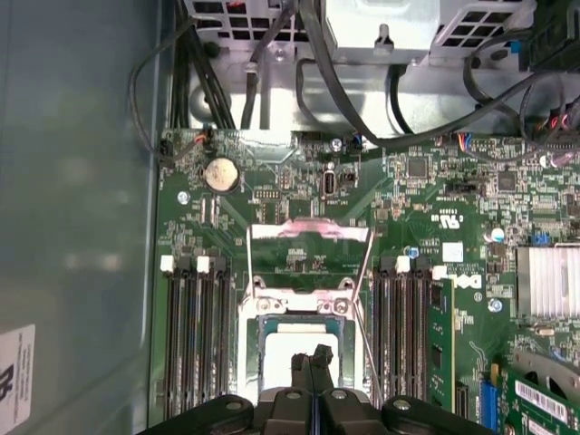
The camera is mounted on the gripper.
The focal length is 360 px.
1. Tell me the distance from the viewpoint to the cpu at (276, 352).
8.3 in, roughly.
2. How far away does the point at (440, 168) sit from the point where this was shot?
Close to 9.1 in.
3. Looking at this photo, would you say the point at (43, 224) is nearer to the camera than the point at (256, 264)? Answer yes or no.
yes
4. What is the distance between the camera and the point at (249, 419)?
The camera is 3.8 in from the point at (249, 419).
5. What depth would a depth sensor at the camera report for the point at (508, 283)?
It's about 8.9 in away.
